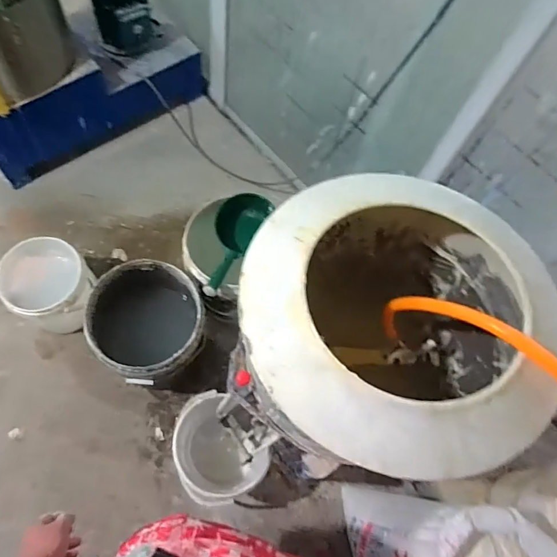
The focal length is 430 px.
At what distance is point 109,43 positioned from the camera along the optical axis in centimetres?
157.9

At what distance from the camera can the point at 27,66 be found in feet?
4.106

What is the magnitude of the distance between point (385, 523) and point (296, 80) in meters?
1.339

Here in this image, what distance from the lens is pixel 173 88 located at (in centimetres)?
168.3

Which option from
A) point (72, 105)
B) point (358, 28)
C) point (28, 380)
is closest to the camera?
point (358, 28)

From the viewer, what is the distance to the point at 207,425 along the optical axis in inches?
49.31

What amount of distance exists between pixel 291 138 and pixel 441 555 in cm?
130.9

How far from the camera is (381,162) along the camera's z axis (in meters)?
1.311

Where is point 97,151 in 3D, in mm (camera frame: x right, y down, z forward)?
(-721, -502, 1647)

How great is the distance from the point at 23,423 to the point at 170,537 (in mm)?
929

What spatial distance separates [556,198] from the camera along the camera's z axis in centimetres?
107.4

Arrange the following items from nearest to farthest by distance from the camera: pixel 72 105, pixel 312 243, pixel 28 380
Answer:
pixel 312 243 < pixel 28 380 < pixel 72 105

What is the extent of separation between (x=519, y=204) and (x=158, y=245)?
1.083 metres

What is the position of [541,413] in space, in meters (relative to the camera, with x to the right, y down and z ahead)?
(0.339, 0.178, 0.611)

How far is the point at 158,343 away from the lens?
1.225 metres

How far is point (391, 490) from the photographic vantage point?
129.6 centimetres

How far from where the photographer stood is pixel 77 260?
3.852ft

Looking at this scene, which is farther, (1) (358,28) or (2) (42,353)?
(2) (42,353)

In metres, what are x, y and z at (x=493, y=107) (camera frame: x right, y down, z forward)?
(0.455, -0.367, 1.024)

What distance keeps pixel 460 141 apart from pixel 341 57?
39.5cm

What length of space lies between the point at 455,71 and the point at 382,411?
2.571 ft

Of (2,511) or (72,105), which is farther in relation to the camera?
(72,105)

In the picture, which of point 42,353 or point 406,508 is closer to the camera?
point 406,508
